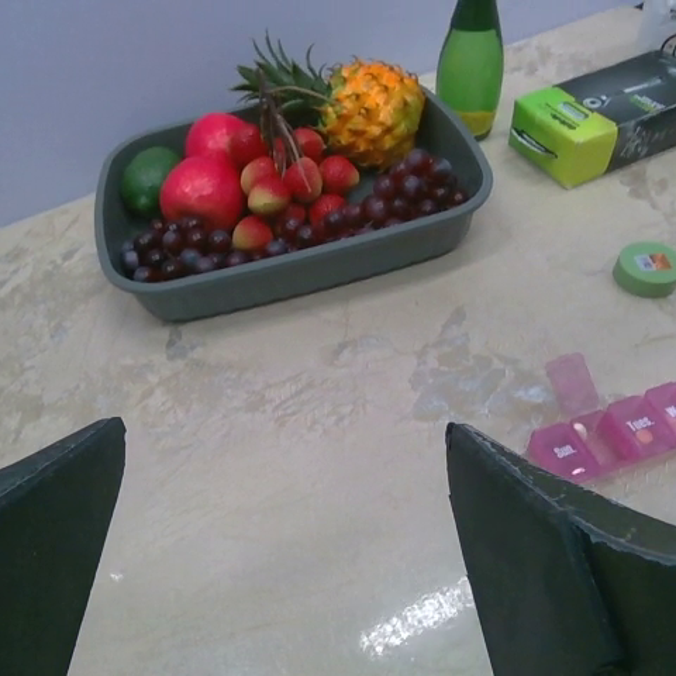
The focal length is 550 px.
**Which lies nearer to the arm's fingertips, the green cap seen at (649, 268) or the fruit tray seen at (334, 264)? Answer in a sentence.**
Comparing the green cap seen at (649, 268) with the fruit tray seen at (334, 264), the fingertips are nearer to the fruit tray.

**Does the pink pill organizer seen at (600, 440) appear on the left or right relative to the tool tip? Answer in a sentence.**
The pink pill organizer seen at (600, 440) is positioned to the gripper's right.

**If the hand keeps moving straight where it points, how far until the fingertips are level with the pink pill organizer seen at (600, 440) (m)? Round it. Answer in a sentence.**
The axial distance from the jaws to the pink pill organizer seen at (600, 440) is 0.11 m.

